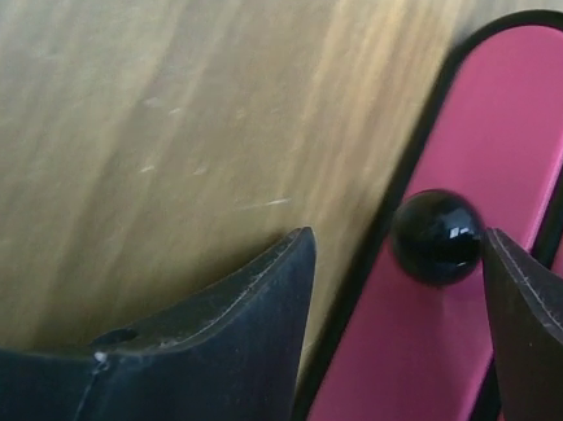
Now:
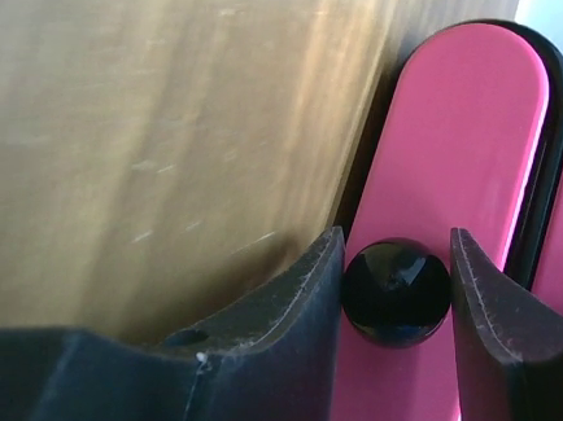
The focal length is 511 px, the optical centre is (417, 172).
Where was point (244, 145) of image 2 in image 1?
[257, 107]
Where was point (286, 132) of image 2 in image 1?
[302, 104]
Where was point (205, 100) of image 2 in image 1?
[218, 56]
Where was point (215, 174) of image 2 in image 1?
[226, 127]
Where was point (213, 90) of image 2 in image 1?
[226, 48]
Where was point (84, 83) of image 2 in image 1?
[102, 17]
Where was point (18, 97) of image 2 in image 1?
[42, 18]
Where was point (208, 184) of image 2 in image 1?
[217, 135]
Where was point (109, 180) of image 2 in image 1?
[119, 108]
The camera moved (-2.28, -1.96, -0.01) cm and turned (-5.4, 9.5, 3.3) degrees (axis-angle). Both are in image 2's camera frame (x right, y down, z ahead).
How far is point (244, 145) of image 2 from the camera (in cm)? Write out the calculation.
In image 1: (257, 107)
Lens distortion: small
With the camera's turn undone = (257, 107) rotated by (5.4, -9.5, -3.3) degrees = (149, 64)
Shift in x = 149 − 244 = -95 px
Pixels from centre = 149 − 417 = -268 px
Depth = (focal length × move right − pixels from centre × move ahead) / shift = (511 × (-2.28) − (-268) × (-0.01)) / (-95) = (-1165.08 − 2.68) / (-95) = -1167.76 / (-95) = 12.3 cm
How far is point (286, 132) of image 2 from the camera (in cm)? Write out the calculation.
In image 1: (302, 104)
Lens distortion: small
With the camera's turn undone = (302, 104) rotated by (5.4, -9.5, -3.3) degrees = (200, 59)
Shift in x = 200 − 286 = -86 px
Pixels from centre = 200 − 417 = -217 px
Depth = (focal length × move right − pixels from centre × move ahead) / shift = (511 × (-2.28) − (-217) × (-0.01)) / (-86) = (-1165.08 − 2.17) / (-86) = -1167.25 / (-86) = 13.6 cm
